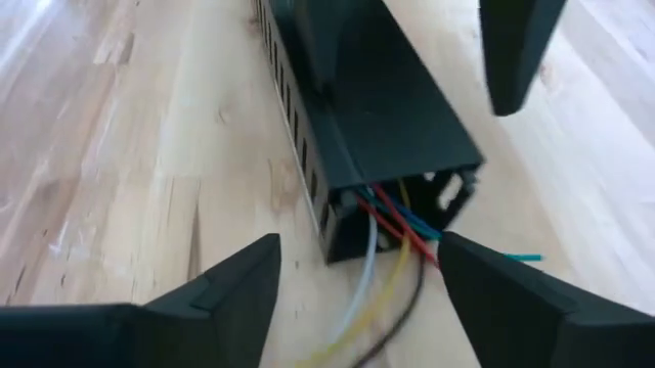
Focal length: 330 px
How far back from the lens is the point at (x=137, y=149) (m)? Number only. 0.137
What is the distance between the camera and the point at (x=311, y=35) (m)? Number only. 0.110
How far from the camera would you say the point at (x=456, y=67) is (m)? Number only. 0.189
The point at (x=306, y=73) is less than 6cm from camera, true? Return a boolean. false
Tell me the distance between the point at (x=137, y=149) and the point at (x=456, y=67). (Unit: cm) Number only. 17.0
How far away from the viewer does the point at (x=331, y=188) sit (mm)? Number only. 96
